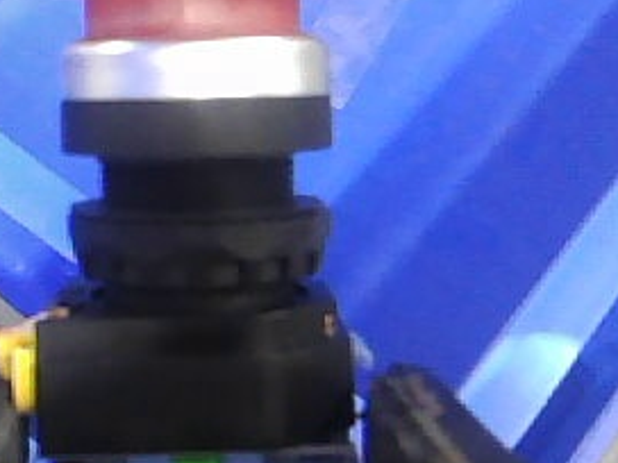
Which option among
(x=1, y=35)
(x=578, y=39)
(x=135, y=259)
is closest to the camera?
(x=135, y=259)

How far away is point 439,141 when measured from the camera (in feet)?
1.536

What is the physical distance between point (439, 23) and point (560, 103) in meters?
0.062

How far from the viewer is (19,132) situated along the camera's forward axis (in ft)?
1.445

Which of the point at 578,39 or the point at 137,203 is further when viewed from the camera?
the point at 578,39

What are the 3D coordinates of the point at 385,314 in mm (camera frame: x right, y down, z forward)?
(29, 32, 433)

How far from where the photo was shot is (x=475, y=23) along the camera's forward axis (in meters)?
0.496

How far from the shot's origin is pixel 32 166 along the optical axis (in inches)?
10.12

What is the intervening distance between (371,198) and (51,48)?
14.8cm

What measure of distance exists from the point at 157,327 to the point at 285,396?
0.014m

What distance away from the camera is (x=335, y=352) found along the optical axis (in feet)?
0.375

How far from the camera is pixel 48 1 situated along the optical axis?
18.51 inches

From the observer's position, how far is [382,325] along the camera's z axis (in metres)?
0.431

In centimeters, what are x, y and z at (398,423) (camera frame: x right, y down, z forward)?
(0.8, 1.8, 10.6)

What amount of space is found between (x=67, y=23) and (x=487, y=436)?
0.398 meters

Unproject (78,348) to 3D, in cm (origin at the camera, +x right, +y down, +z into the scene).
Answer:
(-2.3, 1.2, 10.8)

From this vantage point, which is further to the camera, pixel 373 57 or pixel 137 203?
pixel 373 57

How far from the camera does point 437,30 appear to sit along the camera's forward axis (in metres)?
0.493

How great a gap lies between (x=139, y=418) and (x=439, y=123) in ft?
1.233

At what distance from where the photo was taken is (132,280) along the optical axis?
11.1 cm

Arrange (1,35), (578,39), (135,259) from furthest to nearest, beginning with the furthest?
(578,39) → (1,35) → (135,259)

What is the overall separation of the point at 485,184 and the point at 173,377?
366 millimetres
